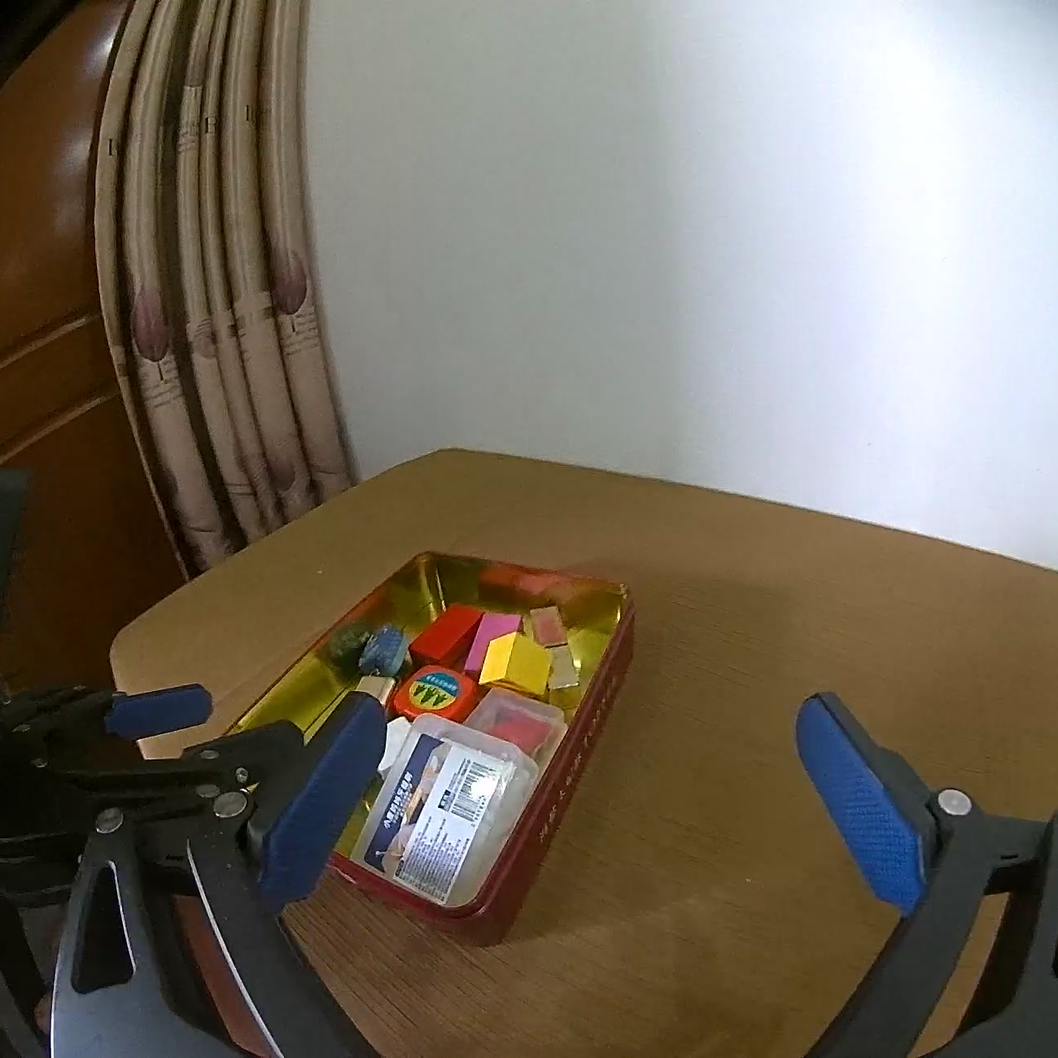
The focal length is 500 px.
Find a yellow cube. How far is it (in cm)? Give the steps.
Pixel: (514, 659)
Endpoints: (486, 655), (549, 669)
Size in pixels = √((549 − 486)² + (669 − 655)²) = 65 px
Actual size ≈ 4.3 cm
Distance from the camera = focal length × actual size ÷ size in pixels = 500 × 4.3 ÷ 65 = 33.1 cm
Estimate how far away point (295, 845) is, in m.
0.061
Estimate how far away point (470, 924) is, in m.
0.158
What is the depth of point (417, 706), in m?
0.295
